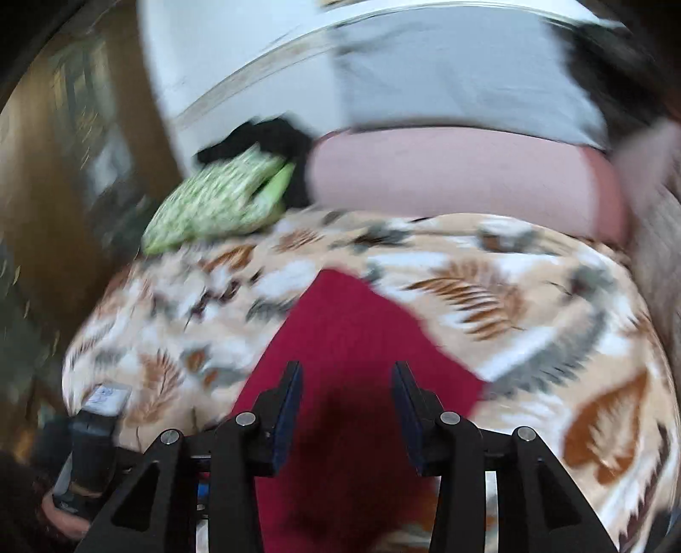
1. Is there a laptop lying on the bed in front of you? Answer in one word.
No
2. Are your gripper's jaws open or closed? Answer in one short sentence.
My gripper's jaws are open.
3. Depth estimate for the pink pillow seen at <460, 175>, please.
42.3 centimeters.
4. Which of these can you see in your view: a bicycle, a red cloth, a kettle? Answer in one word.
Cloth
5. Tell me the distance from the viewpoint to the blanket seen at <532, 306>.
26.9 centimeters.
